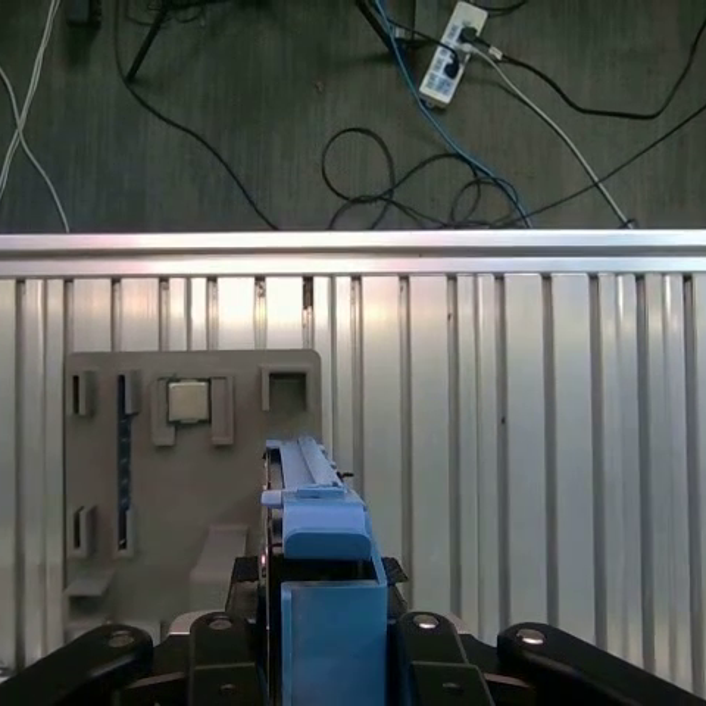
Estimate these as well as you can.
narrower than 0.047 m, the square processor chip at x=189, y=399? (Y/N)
Y.
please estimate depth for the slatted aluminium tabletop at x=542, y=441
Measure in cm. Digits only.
48.3
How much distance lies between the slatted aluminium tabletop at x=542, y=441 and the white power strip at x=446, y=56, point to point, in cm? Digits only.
114.1
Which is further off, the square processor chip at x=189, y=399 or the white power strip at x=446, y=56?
white power strip
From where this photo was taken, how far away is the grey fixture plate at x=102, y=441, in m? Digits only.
0.473
